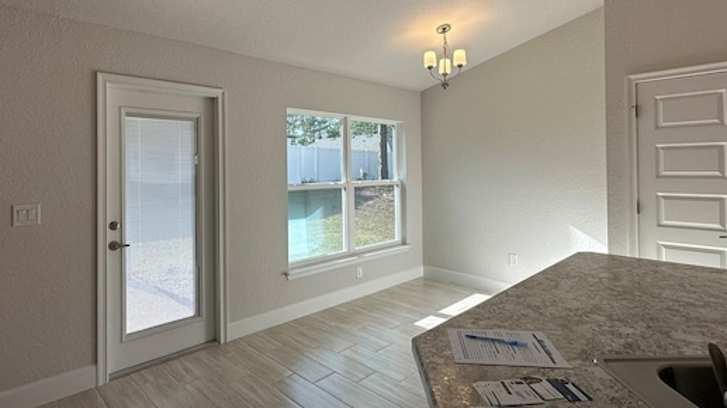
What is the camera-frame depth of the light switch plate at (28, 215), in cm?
229.7
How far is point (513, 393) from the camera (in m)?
0.751
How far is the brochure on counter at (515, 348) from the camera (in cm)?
93.4
